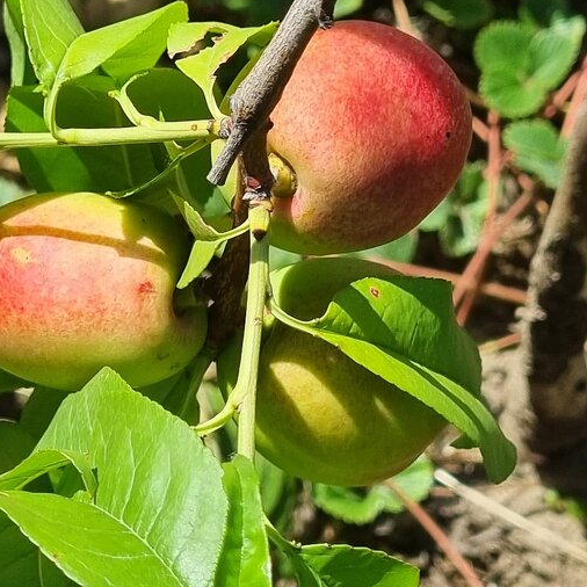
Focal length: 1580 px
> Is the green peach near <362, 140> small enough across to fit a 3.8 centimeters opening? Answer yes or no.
No
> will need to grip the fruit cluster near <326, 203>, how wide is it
About 10.6 centimeters
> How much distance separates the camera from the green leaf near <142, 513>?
About 27.7 centimeters
